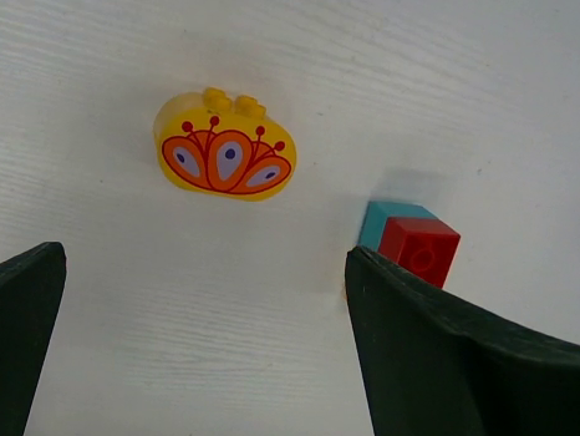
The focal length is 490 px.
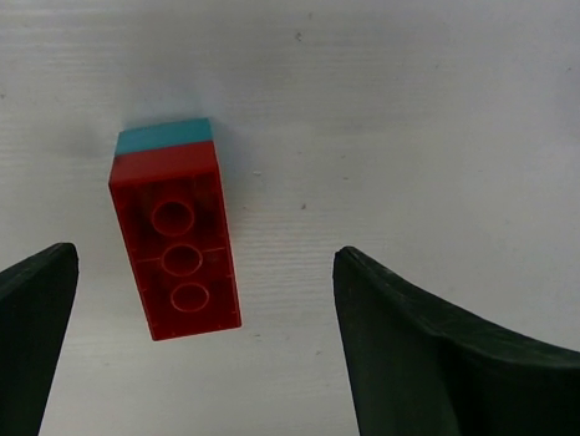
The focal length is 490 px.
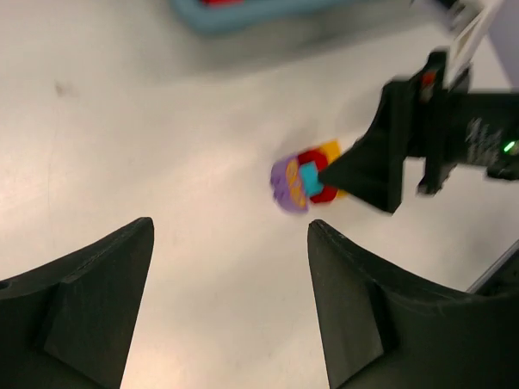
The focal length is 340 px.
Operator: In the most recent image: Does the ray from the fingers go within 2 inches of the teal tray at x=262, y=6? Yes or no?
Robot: Yes
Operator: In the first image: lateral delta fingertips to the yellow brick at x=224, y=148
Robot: Lining my fingers up with the yellow brick at x=224, y=148 takes a sideways move of 0.3 inches to the right.
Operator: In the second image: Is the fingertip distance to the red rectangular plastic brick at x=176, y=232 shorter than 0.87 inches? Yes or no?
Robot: Yes
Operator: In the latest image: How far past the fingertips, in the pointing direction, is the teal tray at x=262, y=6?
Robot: The approach-axis offset between the TCP and the teal tray at x=262, y=6 is 9.1 inches.
